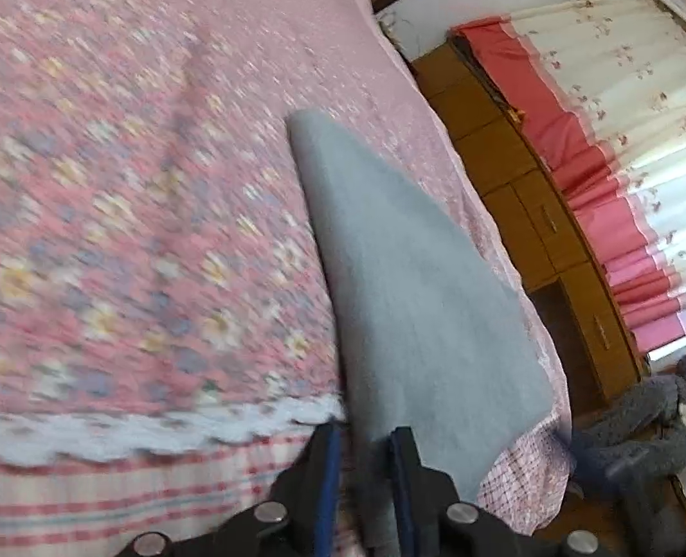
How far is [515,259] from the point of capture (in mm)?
1776

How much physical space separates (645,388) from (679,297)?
2.468 ft

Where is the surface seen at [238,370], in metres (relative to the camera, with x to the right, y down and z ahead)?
(-0.029, 0.025, 0.105)

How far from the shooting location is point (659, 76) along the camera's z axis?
1594 mm

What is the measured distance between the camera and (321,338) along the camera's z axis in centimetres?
14.2

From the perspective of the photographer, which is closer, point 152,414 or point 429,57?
point 152,414

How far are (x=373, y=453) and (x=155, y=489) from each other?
0.240 ft

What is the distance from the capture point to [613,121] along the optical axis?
1748 mm

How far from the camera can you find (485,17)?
2.05m

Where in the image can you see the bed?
(54, 185)

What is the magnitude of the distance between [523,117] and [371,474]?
92.39 inches

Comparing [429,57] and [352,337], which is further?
[429,57]

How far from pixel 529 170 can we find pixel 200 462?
2.10m

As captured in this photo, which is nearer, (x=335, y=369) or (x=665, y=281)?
(x=335, y=369)

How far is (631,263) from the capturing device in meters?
1.66

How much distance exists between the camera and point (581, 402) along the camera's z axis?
59.11 inches

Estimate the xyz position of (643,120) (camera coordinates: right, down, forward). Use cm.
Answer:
(169.9, -99.5, 165.6)

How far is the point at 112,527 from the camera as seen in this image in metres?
0.06

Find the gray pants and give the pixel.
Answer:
(415, 295)
